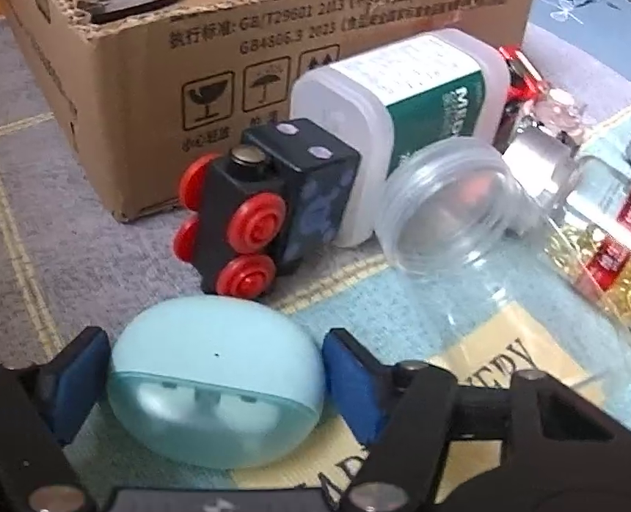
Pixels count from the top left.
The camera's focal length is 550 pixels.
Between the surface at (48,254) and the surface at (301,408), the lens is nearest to the surface at (301,408).
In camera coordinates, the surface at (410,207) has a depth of 0.169 metres.
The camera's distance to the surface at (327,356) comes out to 0.138 metres.
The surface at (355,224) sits 0.187 metres from the camera.
